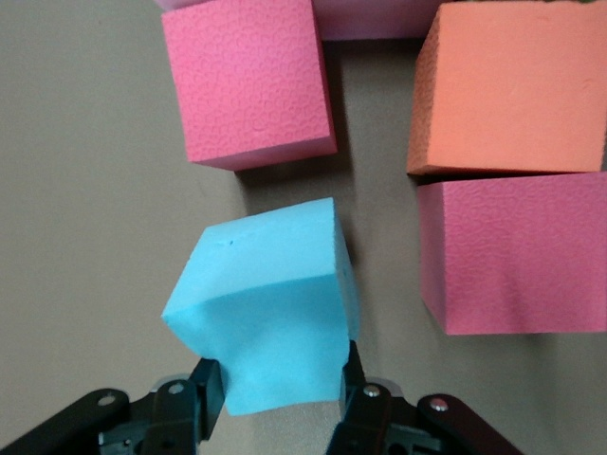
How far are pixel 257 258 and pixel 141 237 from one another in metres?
0.118

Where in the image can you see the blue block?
[276,303]

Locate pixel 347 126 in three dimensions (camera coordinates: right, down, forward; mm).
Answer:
(22, -57, 198)

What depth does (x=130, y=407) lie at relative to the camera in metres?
0.115

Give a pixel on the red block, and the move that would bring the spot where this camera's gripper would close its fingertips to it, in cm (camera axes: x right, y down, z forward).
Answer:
(248,80), offset (-1.3, -12.1, -2.1)

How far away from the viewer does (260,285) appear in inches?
4.60

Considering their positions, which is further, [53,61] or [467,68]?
[53,61]

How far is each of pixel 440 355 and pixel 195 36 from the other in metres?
0.199

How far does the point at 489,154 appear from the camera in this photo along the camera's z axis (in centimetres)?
13.6

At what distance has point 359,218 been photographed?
0.203 m

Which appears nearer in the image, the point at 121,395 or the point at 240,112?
the point at 121,395

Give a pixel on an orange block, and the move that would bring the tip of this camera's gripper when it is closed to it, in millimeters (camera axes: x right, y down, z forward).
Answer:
(512, 90), offset (85, -114, -32)

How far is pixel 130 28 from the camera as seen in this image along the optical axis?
0.676ft

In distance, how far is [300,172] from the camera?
20.4 cm

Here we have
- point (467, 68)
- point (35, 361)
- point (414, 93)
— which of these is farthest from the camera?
point (35, 361)

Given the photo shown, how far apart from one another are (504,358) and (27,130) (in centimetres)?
30.7

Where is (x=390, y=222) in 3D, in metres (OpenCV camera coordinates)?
(0.046, -0.005, 0.201)

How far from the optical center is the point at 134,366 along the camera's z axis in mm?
229

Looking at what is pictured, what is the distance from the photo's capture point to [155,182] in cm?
21.4

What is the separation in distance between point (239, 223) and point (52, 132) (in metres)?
0.144
